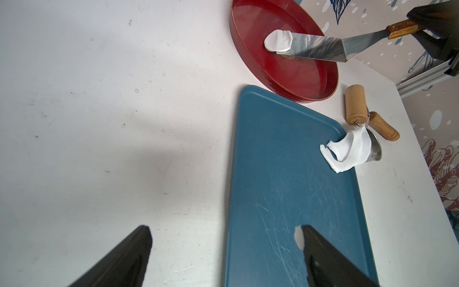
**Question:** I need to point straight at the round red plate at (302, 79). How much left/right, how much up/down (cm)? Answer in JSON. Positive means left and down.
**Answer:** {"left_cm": -17.4, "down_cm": -3.8}

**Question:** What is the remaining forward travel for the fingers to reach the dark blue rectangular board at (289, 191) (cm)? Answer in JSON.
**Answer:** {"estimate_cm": 12.5}

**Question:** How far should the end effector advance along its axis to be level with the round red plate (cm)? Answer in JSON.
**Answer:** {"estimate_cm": 32.7}

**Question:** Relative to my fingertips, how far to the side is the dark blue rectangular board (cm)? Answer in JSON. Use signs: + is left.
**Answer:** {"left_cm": -9.6}

